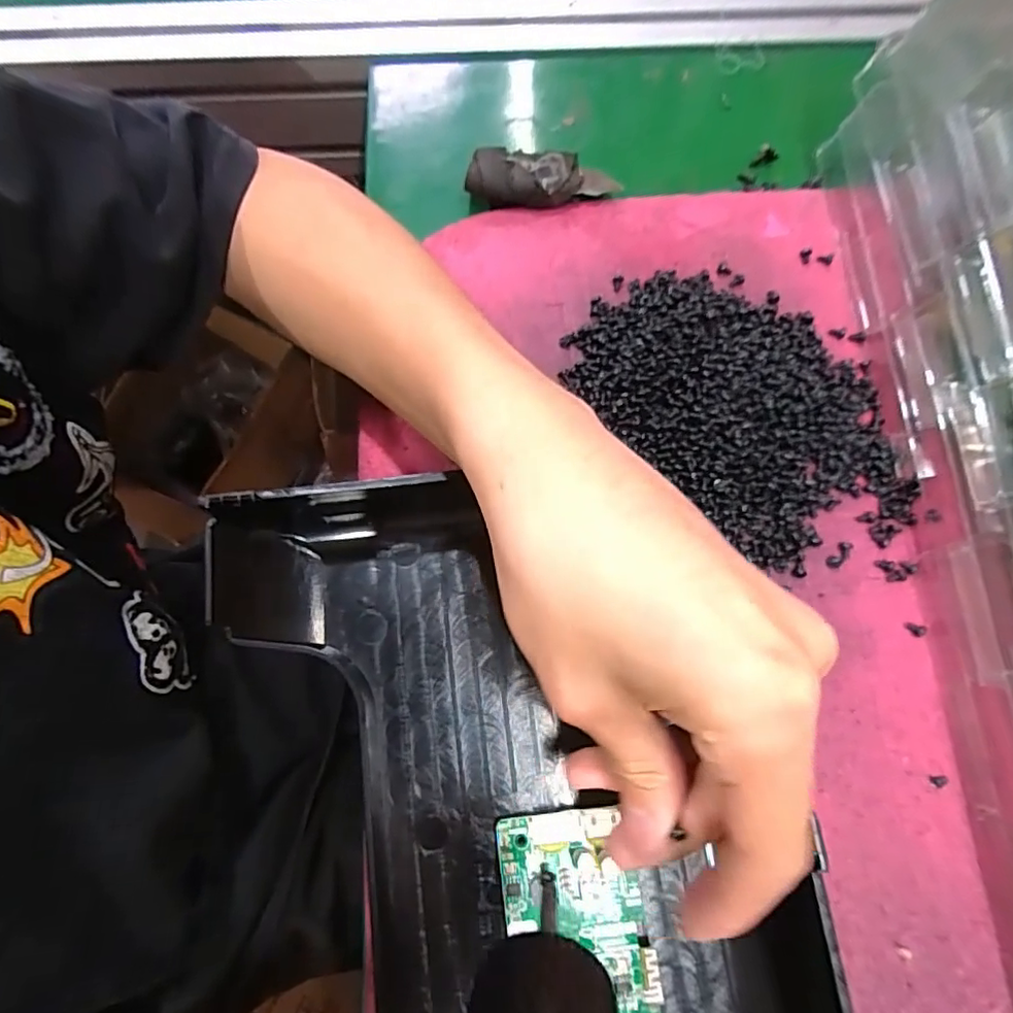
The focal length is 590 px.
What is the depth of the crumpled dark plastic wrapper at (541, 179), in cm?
27.9
